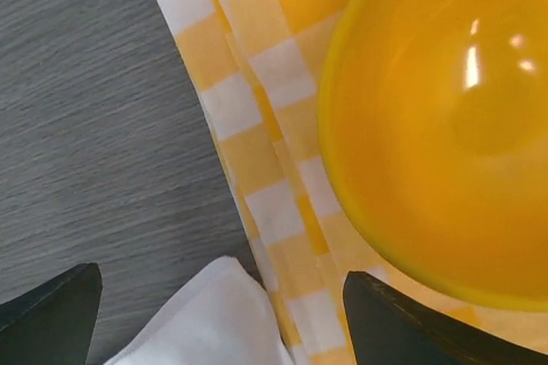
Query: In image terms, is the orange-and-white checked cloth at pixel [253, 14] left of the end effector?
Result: No.
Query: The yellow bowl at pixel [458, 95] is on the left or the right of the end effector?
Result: right
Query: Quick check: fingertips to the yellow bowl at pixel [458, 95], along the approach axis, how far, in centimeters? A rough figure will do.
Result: 5
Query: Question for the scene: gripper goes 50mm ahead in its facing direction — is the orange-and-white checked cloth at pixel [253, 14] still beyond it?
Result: Yes.
